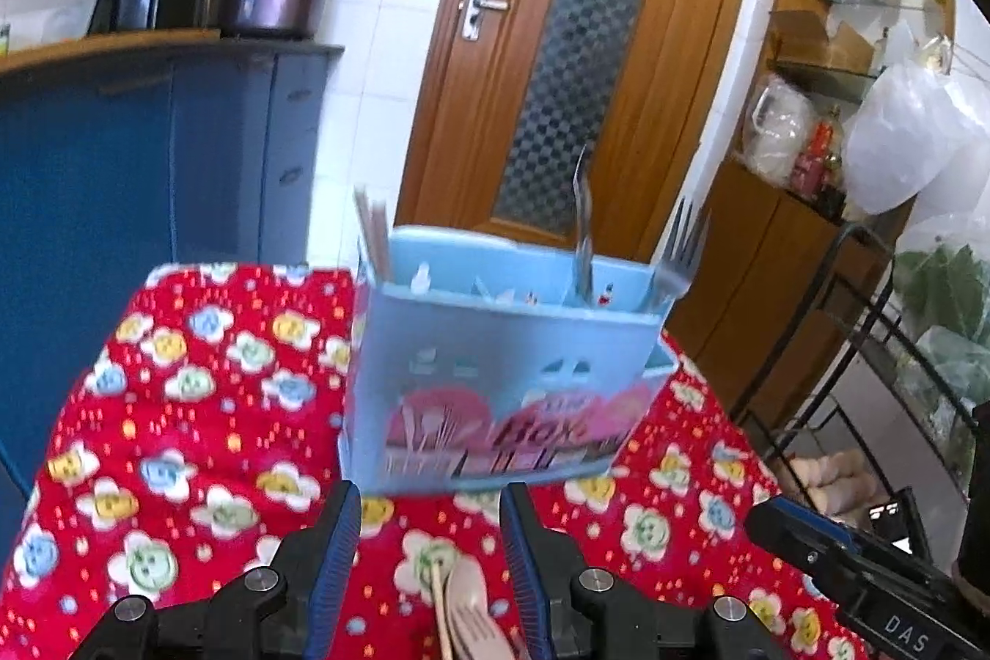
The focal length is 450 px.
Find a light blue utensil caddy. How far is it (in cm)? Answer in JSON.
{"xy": [465, 391], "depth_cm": 20.7}
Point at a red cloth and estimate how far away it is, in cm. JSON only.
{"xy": [192, 451], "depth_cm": 25.4}
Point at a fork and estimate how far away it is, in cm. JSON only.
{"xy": [677, 269], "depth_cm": 24.4}
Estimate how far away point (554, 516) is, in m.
0.26
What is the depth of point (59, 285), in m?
0.42
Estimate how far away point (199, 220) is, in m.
0.75
